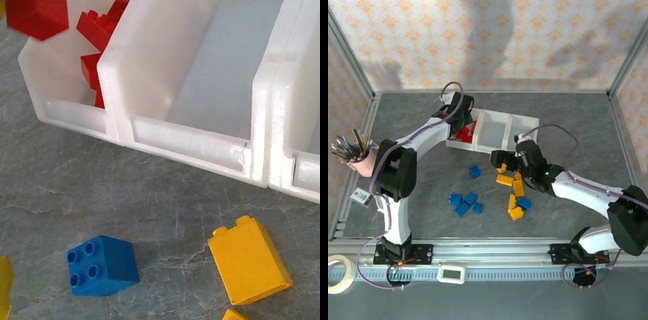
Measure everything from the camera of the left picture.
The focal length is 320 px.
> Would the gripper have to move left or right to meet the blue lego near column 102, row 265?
left
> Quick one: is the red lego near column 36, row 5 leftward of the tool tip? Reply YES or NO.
YES
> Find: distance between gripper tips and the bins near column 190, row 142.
12.8 centimetres
